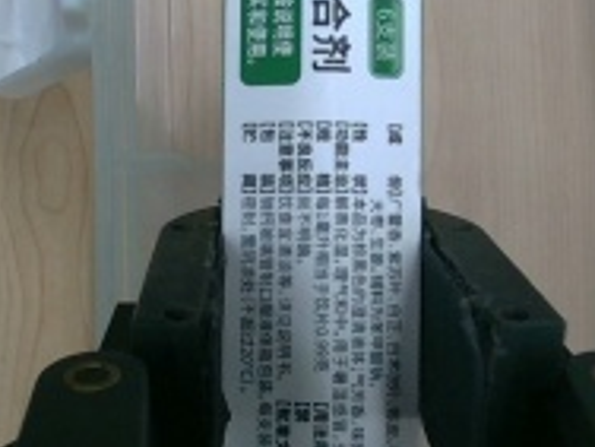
Operator: Find the depth of the box @ (x=321, y=33). (Unit: inches)
Robot: 3.8 inches.
Operator: What's the camera depth reading for pixel (x=501, y=220)? (Unit: inches)
Robot: 9.3 inches.
Operator: Please tell me the depth of pixel (x=121, y=109) as seen from the camera. (Unit: inches)
Robot: 9.0 inches.
